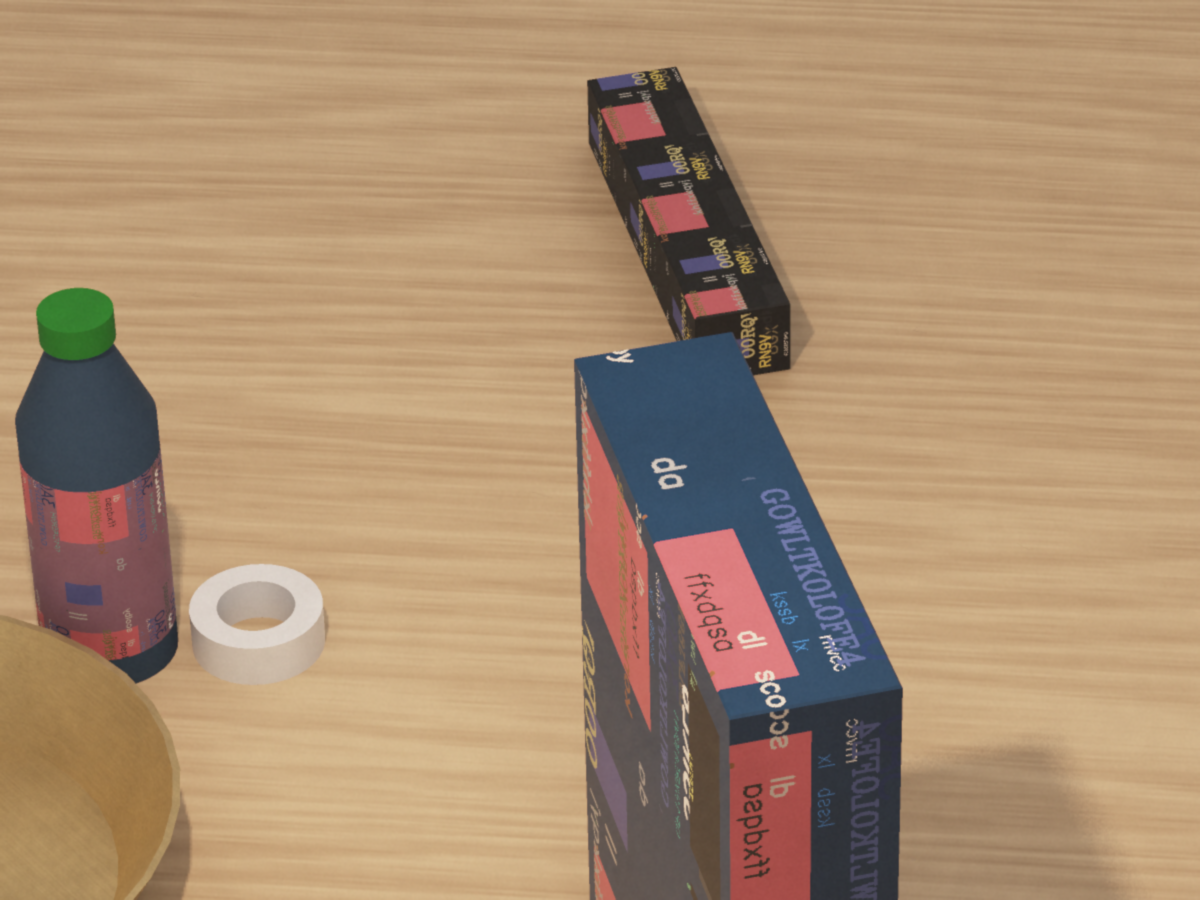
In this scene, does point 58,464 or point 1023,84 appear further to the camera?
point 1023,84

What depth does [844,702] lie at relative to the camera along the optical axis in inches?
59.25

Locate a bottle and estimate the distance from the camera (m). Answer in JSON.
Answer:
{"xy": [95, 491], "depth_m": 1.911}

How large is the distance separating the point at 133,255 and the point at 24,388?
10.8 cm

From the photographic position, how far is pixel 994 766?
1923mm

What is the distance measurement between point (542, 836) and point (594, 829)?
0.447 feet

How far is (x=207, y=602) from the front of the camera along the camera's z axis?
6.510 feet

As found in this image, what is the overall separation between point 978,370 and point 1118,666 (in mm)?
207

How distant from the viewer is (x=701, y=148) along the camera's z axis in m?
2.208

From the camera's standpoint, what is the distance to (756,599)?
1.542 meters

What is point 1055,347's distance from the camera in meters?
2.144

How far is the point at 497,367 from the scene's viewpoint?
2.140m

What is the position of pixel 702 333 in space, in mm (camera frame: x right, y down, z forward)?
(44, -50, 2110)

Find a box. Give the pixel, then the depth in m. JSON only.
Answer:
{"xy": [687, 216], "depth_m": 2.166}

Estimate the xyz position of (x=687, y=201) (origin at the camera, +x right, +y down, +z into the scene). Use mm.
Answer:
(39, -111, 2175)

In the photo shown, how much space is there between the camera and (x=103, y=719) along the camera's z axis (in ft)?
6.274

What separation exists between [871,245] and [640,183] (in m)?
0.110

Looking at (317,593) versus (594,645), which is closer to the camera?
(594,645)

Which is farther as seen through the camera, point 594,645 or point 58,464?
point 58,464
